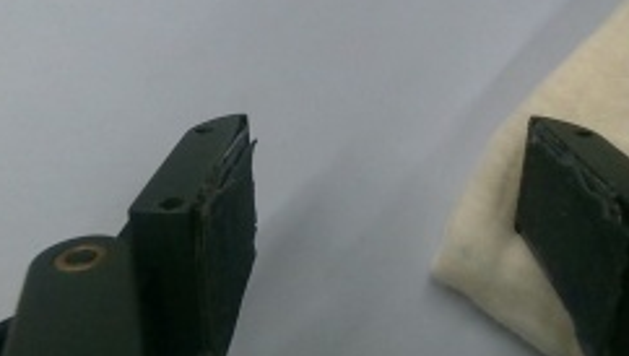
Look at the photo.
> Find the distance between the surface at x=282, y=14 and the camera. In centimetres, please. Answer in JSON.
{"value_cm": 14.6}
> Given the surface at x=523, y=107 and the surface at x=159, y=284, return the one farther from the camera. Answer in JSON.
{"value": "surface at x=523, y=107"}
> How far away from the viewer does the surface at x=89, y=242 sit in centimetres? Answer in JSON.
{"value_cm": 7.8}
